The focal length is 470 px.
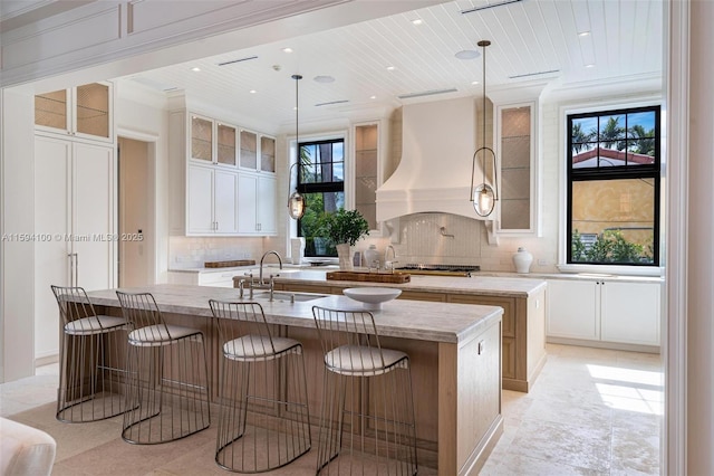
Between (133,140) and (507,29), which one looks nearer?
(507,29)

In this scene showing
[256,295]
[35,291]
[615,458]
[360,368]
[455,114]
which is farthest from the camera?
[455,114]

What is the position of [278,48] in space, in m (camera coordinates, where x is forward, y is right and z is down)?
(4.56, -0.77, -1.85)

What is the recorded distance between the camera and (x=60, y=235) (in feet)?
15.6

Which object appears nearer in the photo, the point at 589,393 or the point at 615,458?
the point at 615,458

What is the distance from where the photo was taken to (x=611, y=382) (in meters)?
4.25

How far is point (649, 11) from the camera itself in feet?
12.4

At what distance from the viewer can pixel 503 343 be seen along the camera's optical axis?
4098 millimetres

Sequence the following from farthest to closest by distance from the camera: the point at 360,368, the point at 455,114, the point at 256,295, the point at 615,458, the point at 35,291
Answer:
the point at 455,114, the point at 35,291, the point at 256,295, the point at 615,458, the point at 360,368

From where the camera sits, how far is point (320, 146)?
7898 mm

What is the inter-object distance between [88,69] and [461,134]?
4255 millimetres

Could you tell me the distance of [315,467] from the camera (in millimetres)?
2658

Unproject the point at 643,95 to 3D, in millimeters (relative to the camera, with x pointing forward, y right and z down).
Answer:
(5594, 3424, -1702)

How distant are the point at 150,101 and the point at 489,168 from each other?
4.54 m

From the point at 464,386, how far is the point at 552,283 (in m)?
3.61

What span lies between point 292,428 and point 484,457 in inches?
47.8

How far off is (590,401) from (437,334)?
2.23 m

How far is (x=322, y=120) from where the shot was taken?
755 cm

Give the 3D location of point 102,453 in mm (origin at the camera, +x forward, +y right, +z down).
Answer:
(2824, -1540, 1298)

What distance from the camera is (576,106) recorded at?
5.89 meters

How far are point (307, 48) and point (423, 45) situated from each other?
3.70ft

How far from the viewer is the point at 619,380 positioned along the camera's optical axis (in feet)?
14.1

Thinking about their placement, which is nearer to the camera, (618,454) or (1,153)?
(618,454)
